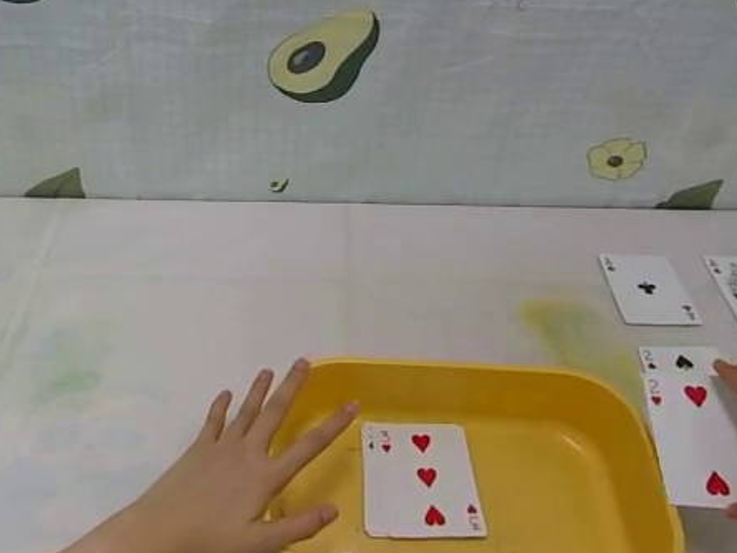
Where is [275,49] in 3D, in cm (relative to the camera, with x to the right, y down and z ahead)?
(-7.8, -21.2, 64.3)

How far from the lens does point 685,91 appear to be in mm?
714

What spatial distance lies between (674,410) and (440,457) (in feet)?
0.51

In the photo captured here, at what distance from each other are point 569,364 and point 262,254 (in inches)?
10.97

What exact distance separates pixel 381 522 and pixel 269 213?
34.6 cm

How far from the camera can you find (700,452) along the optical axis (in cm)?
53.1

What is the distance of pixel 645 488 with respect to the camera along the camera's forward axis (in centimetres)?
58.9

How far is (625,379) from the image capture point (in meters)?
0.65

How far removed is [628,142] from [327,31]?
306 mm

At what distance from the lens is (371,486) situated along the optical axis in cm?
56.2

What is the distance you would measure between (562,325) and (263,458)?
0.31 metres

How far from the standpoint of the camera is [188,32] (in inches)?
24.23

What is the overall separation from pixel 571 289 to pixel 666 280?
85mm

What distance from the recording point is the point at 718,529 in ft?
1.87

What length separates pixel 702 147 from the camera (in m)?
0.76

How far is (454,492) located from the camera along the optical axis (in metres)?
0.57

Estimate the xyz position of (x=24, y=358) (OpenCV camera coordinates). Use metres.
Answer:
(-0.269, 0.072, 0.606)

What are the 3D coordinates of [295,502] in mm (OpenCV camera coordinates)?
(-50, 165, 548)
